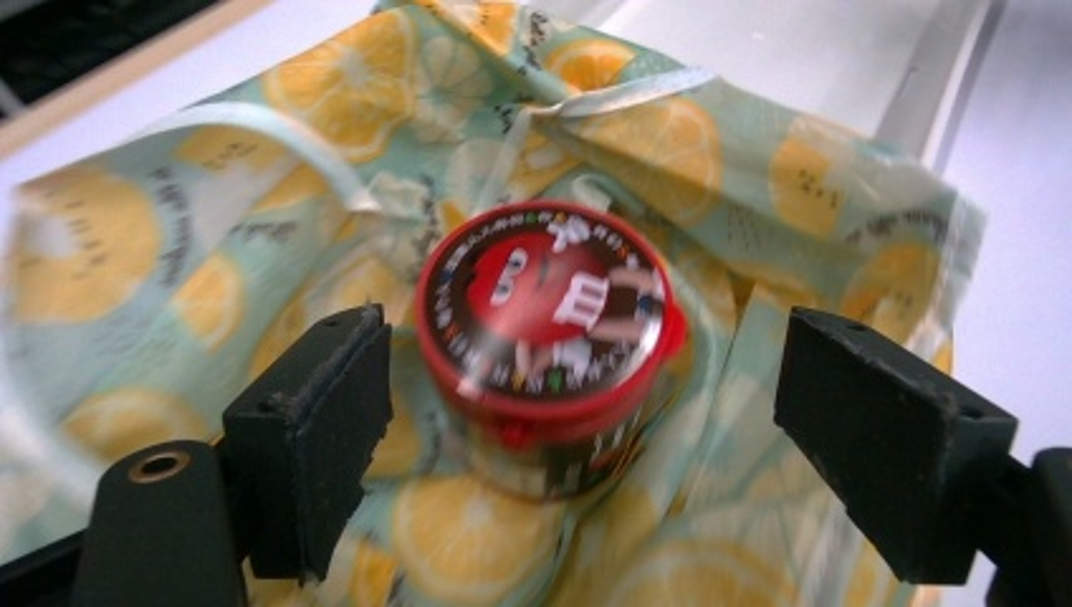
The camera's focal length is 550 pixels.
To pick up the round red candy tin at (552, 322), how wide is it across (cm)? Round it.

6

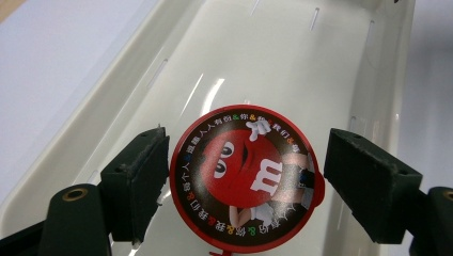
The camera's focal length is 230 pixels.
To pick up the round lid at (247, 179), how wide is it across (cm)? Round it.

6

